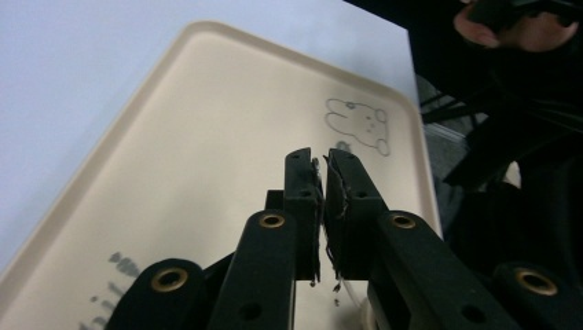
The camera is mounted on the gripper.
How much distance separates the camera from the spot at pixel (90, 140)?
~0.210 m
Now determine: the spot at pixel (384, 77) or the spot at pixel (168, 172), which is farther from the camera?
the spot at pixel (384, 77)
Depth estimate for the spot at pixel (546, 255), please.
~0.257 m
